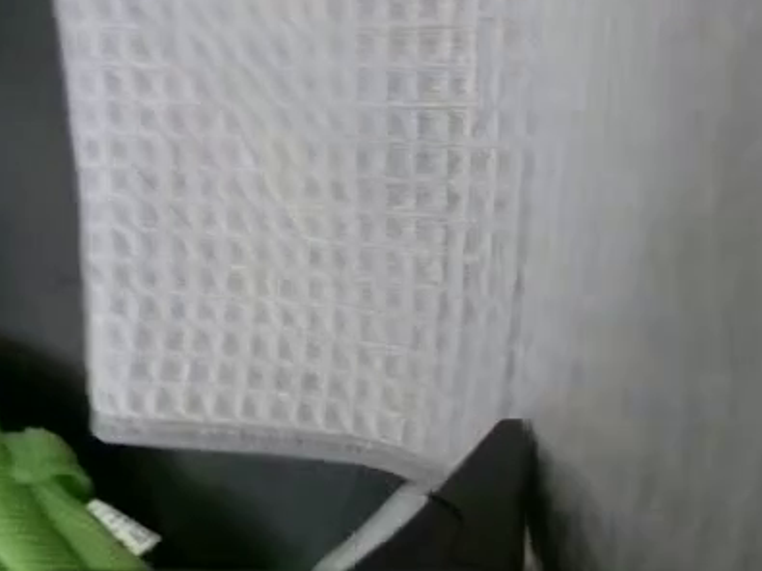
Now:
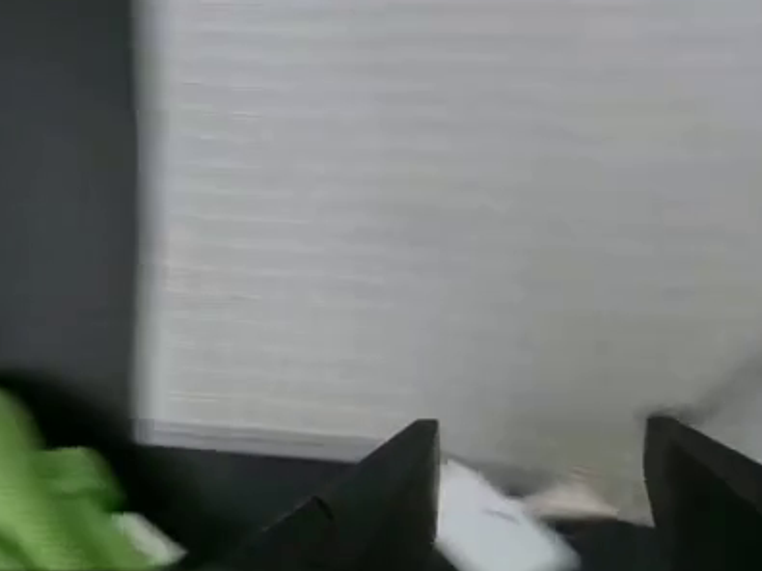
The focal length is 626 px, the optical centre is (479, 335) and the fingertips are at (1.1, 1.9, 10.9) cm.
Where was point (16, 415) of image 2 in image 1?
out of view
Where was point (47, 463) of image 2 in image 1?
[4, 448]
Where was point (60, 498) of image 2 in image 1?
[22, 487]
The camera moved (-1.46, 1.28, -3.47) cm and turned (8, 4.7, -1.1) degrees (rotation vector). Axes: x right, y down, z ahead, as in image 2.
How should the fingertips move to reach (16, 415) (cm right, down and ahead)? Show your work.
In image 1: out of view, so can't triangulate
Depth: about 20.0 cm
Right of the camera: about -15.0 cm
Down from the camera: about 2.6 cm
From the fingertips = (right, down, depth) - fingertips = (-15.0, 2.6, 20.0) - (1.1, 1.9, 10.9) = (-16.1, 0.7, 9.1) cm
Between the fingers? no
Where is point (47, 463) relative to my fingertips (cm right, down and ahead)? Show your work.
In image 1: (4, 448)
Lens distortion: small
Without the rotation = (4, 448) rotated by (-8, -4.7, 1.1) degrees = (-106, 542)
Disparity in x = -106 - 47 = -153 px
Pixels from centre = -106 - 479 = -585 px
Depth = (focal length * move right - pixels from centre * move ahead) / disparity = (626 * (-1.46) - (-585) * (-3.47)) / (-153) = (-913.96 - 2029.95) / (-153) = -2943.91 / (-153) = 19.2 cm
Right of the camera: about -13.4 cm
Down from the camera: about 4.0 cm
From the fingertips = (right, down, depth) - fingertips = (-13.4, 4.0, 19.2) - (1.1, 1.9, 10.9) = (-14.5, 2.1, 8.3) cm
Between the fingers? no
